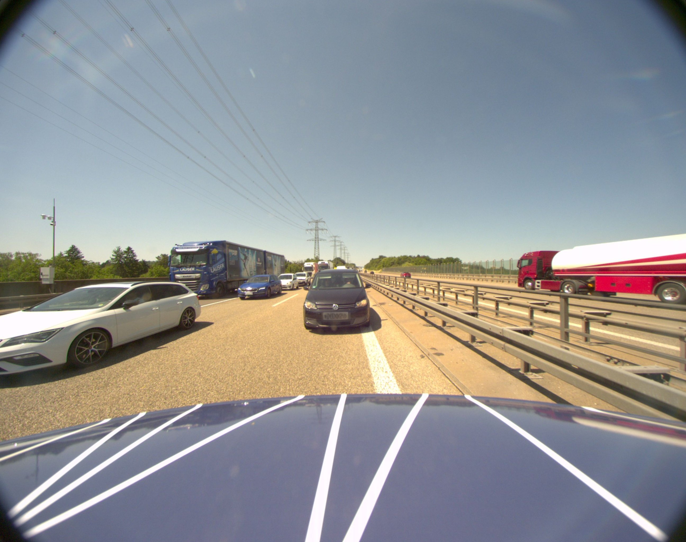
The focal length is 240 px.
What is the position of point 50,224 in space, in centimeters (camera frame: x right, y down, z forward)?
(-1636, -273, 1343)

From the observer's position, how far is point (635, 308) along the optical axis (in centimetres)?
1138

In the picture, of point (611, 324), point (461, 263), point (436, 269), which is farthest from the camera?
point (436, 269)

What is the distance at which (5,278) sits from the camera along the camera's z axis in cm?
7915

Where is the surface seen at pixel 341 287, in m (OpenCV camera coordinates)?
(-0.11, 0.51, 8.86)

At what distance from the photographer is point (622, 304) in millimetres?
12901

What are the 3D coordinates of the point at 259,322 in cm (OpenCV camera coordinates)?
(-287, 166, 815)

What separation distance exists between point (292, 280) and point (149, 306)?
1546 cm

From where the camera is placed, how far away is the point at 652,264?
11.9 m

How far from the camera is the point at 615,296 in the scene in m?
13.6

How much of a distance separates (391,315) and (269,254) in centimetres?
2097

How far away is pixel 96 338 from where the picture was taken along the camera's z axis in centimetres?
441

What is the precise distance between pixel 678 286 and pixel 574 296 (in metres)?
6.27

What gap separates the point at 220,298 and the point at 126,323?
38.7 feet

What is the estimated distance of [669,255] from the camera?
1138 centimetres

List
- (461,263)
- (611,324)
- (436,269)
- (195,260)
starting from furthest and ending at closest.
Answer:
(436,269) → (461,263) → (195,260) → (611,324)

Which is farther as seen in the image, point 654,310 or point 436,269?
point 436,269

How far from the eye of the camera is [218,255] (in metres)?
16.2

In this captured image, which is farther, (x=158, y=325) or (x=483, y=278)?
(x=483, y=278)

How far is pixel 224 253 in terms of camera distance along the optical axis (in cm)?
1698

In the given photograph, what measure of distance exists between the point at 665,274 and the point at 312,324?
17.2 m

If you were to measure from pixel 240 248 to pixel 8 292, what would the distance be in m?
11.5
